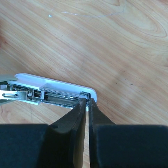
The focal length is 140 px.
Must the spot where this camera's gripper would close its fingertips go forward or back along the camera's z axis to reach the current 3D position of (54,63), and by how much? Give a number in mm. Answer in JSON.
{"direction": "forward", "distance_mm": 23}

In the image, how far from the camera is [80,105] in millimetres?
117

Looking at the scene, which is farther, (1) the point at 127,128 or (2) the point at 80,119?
(2) the point at 80,119

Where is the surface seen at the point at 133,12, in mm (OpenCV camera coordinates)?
(55, -79, 146)

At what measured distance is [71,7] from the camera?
156mm

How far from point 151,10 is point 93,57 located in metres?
0.08

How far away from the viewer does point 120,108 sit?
16.9 cm

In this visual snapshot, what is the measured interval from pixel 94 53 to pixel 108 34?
0.086 feet

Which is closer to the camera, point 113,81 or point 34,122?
point 113,81

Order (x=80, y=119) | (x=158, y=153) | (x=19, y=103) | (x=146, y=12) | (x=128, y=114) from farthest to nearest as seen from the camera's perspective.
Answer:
1. (x=19, y=103)
2. (x=128, y=114)
3. (x=146, y=12)
4. (x=80, y=119)
5. (x=158, y=153)

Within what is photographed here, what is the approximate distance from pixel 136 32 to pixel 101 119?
0.11 metres

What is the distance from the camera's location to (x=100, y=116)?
0.298 ft

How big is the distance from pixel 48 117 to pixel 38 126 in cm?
16.2

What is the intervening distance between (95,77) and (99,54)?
0.093 feet

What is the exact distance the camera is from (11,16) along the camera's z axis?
17.0 cm

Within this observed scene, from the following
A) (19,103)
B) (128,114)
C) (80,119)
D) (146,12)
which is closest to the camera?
(80,119)

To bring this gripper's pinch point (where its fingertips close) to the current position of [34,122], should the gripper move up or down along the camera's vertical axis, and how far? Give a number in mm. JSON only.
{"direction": "down", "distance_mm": 34}

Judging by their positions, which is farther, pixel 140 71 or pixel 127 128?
pixel 140 71

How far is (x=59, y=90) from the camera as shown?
0.16 m

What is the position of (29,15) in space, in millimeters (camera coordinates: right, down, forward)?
(-65, -82, 166)

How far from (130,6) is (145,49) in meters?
0.05

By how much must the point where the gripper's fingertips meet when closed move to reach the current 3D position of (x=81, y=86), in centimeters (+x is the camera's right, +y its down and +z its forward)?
(-0.7, -1.6, 1.9)

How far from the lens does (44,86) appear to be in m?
0.16

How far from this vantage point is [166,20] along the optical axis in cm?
14.2

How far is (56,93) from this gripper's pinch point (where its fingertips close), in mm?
37

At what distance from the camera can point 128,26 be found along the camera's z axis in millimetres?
150

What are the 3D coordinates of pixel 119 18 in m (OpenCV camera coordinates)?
(0.040, -0.074, 0.150)
